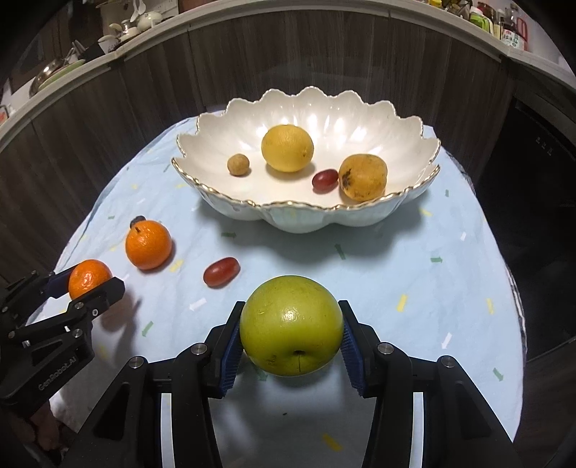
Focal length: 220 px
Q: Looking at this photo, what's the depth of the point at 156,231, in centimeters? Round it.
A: 17 centimeters
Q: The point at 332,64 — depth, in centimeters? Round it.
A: 44 centimeters
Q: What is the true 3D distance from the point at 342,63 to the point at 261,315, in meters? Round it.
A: 0.65 meters
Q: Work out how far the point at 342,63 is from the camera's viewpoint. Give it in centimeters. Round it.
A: 43 centimeters
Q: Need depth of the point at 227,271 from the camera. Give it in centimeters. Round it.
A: 16 centimeters
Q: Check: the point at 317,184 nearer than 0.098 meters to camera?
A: no
